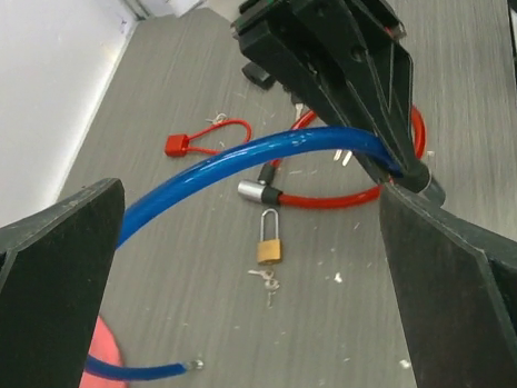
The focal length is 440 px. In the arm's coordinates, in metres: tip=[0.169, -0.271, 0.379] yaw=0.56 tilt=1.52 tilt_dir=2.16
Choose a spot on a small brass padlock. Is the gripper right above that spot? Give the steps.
Small brass padlock: pixel (269, 248)
Spot straight below the gripper: (416, 362)
Offset right in the image ≈ -0.143 m
Offset up in the image ≈ 0.132 m
Image right, in the arm's axes = (cos(yaw), sin(yaw)) = (cos(0.56), sin(0.56)) = (0.847, 0.531)
Image up, in the arm's axes = (-sin(yaw), cos(yaw)) = (-0.531, 0.847)
Move = offset right × image right + offset up × image up = -0.143 × (0.847, 0.531) + 0.132 × (-0.531, 0.847) = (-0.191, 0.036) m
New position = tip + move = (0.169, -0.271) + (-0.191, 0.036) = (-0.022, -0.235) m
Length of the move = √((-0.191)² + 0.036²) = 0.194 m
Lined up (within 0.02 m)? 0.194 ≥ 0.02, so no
